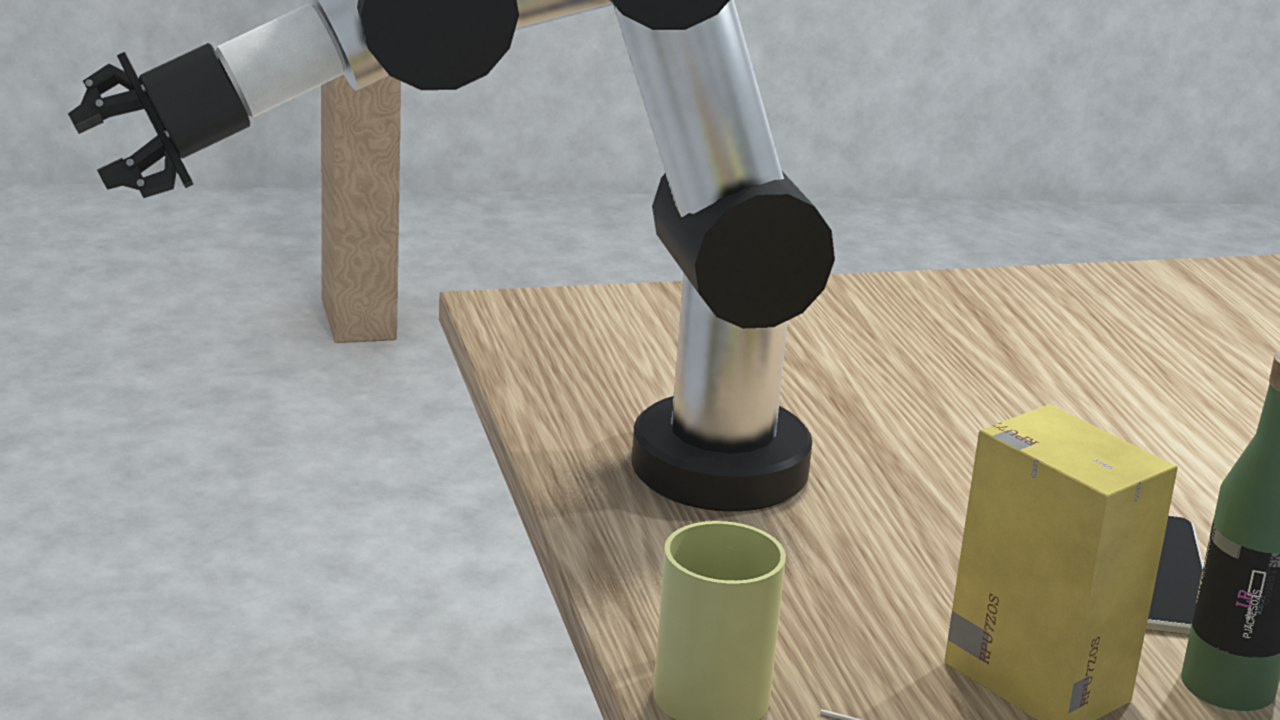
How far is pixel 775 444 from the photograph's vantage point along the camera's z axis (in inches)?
59.89

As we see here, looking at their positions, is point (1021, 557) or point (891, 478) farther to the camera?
point (891, 478)

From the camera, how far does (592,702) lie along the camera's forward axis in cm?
246.4

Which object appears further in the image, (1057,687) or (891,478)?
(891,478)

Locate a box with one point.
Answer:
(1058,564)

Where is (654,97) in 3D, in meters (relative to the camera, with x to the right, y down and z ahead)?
(0.010, -0.176, 1.391)

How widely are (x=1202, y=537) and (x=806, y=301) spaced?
34.4 cm

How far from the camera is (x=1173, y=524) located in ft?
4.939

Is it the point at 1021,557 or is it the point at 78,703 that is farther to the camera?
the point at 78,703

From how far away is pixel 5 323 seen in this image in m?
3.306

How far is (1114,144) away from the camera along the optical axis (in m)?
4.095

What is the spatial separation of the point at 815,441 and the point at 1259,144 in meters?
2.799

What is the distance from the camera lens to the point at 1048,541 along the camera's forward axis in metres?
1.241

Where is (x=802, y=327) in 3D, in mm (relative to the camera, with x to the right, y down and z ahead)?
(141, -28, 1801)

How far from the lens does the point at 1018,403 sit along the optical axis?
1.691 m

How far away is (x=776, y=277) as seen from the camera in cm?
143.2

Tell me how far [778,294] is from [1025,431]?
0.784ft

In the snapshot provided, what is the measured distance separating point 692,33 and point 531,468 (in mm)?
364
